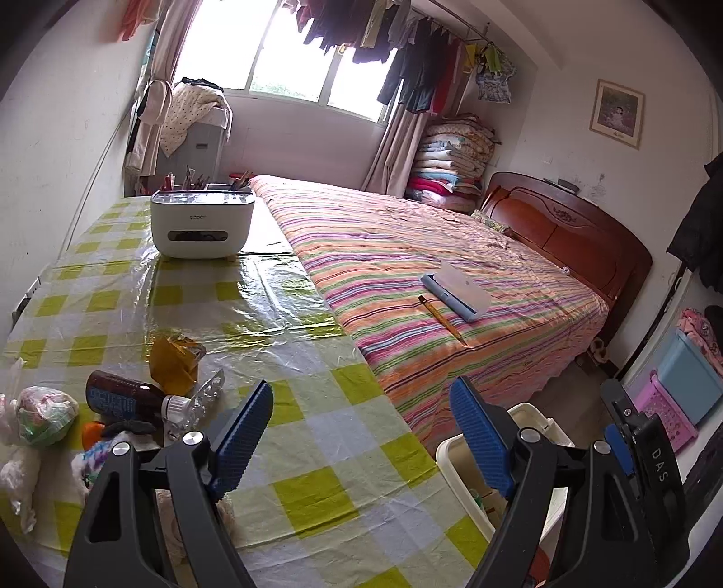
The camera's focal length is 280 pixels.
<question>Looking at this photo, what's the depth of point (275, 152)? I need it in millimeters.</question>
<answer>2225 millimeters</answer>
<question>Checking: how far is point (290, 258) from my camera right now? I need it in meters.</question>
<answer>0.561 meters</answer>
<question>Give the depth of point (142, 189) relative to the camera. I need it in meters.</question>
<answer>1.289 meters</answer>
